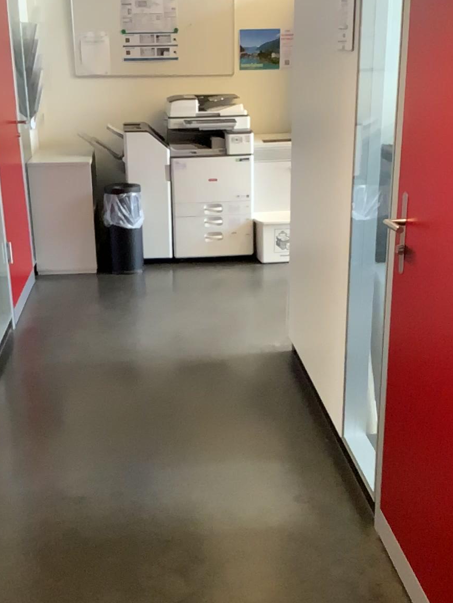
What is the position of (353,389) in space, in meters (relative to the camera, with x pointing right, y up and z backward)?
(0.47, -0.32, -3.11)

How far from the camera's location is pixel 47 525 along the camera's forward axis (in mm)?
2779

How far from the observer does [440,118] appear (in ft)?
6.70

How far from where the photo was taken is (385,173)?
8.84ft

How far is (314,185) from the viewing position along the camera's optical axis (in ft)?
11.0

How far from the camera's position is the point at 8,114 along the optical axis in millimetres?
4637

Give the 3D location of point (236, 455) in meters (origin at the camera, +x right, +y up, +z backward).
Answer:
(0.04, -0.60, -3.25)

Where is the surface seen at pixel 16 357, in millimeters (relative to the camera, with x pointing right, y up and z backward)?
(-1066, -284, -4228)

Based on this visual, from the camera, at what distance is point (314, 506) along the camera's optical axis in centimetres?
290

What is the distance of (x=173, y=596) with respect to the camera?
7.94 feet

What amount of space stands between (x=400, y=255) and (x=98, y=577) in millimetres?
1319

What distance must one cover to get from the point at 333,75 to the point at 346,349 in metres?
0.99

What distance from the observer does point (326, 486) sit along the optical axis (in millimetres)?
3031

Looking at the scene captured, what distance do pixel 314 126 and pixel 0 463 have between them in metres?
1.78

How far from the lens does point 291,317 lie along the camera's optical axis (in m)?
4.21
